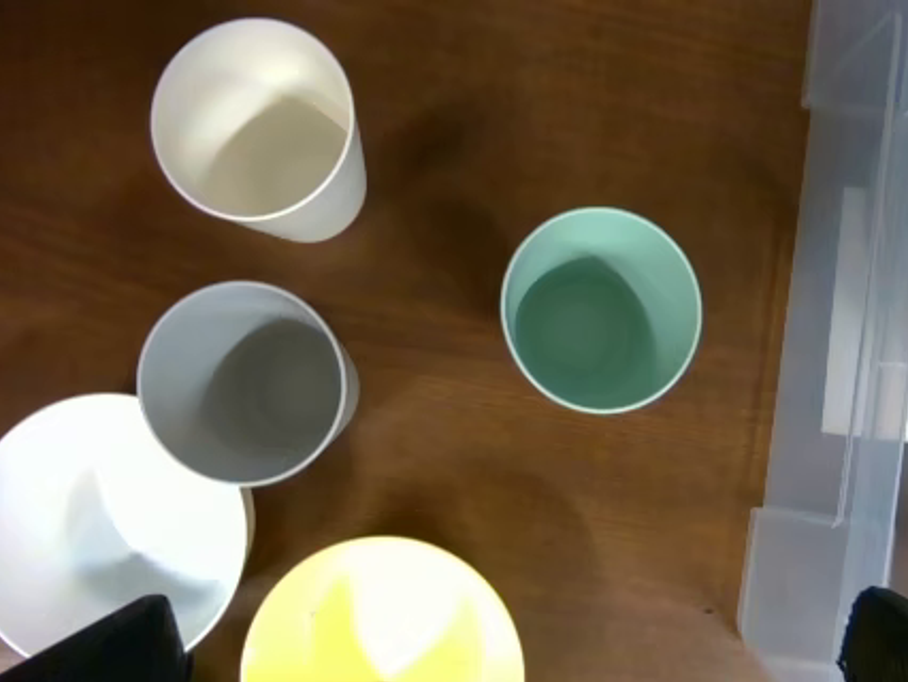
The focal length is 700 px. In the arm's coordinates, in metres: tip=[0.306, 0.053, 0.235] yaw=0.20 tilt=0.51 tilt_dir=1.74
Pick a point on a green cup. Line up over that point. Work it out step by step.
Green cup: pixel (597, 288)
Spot straight below the gripper: (508, 481)
Error right in the picture ≈ 0.041 m
Error up in the picture ≈ 0.094 m
Picture right, in the arm's axes = (cos(yaw), sin(yaw)) = (cos(0.20), sin(0.20)) = (0.980, 0.199)
Picture up, in the arm's axes = (-sin(yaw), cos(yaw)) = (-0.199, 0.980)
Move = error right × picture right + error up × picture up = 0.041 × (0.980, 0.199) + 0.094 × (-0.199, 0.980) = (0.021, 0.100) m
Goal = tip + move = (0.306, 0.053) + (0.021, 0.100) = (0.327, 0.153) m
Distance to move = √(0.021² + 0.100²) = 0.102 m
Already lined up (within 0.02 m)? 0.102 ≥ 0.02, so no
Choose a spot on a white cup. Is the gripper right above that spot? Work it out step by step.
White cup: pixel (252, 107)
Spot straight below the gripper: (508, 481)
Error right in the picture ≈ -0.118 m
Error up in the picture ≈ 0.168 m
Picture right, in the arm's axes = (cos(yaw), sin(yaw)) = (cos(0.20), sin(0.20)) = (0.980, 0.199)
Picture up, in the arm's axes = (-sin(yaw), cos(yaw)) = (-0.199, 0.980)
Move = error right × picture right + error up × picture up = -0.118 × (0.980, 0.199) + 0.168 × (-0.199, 0.980) = (-0.149, 0.141) m
Goal = tip + move = (0.306, 0.053) + (-0.149, 0.141) = (0.157, 0.194) m
Distance to move = √((-0.149)² + 0.141²) = 0.205 m
Lined up (within 0.02 m)? 0.205 ≥ 0.02, so no
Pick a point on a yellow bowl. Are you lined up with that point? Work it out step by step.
Yellow bowl: pixel (380, 659)
Spot straight below the gripper: (508, 481)
Error right in the picture ≈ -0.062 m
Error up in the picture ≈ -0.088 m
Picture right, in the arm's axes = (cos(yaw), sin(yaw)) = (cos(0.20), sin(0.20)) = (0.980, 0.199)
Picture up, in the arm's axes = (-sin(yaw), cos(yaw)) = (-0.199, 0.980)
Move = error right × picture right + error up × picture up = -0.062 × (0.980, 0.199) + (-0.088) × (-0.199, 0.980) = (-0.043, -0.099) m
Goal = tip + move = (0.306, 0.053) + (-0.043, -0.099) = (0.263, -0.046) m
Distance to move = √((-0.043)² + (-0.099)²) = 0.108 m
Lined up (within 0.02 m)? 0.108 ≥ 0.02, so no
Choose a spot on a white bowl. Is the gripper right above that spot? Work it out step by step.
White bowl: pixel (101, 529)
Spot straight below the gripper: (508, 481)
Error right in the picture ≈ -0.197 m
Error up in the picture ≈ -0.025 m
Picture right, in the arm's axes = (cos(yaw), sin(yaw)) = (cos(0.20), sin(0.20)) = (0.980, 0.199)
Picture up, in the arm's axes = (-sin(yaw), cos(yaw)) = (-0.199, 0.980)
Move = error right × picture right + error up × picture up = -0.197 × (0.980, 0.199) + (-0.025) × (-0.199, 0.980) = (-0.188, -0.064) m
Goal = tip + move = (0.306, 0.053) + (-0.188, -0.064) = (0.118, -0.011) m
Distance to move = √((-0.188)² + (-0.064)²) = 0.199 m
Lined up (within 0.02 m)? 0.199 ≥ 0.02, so no
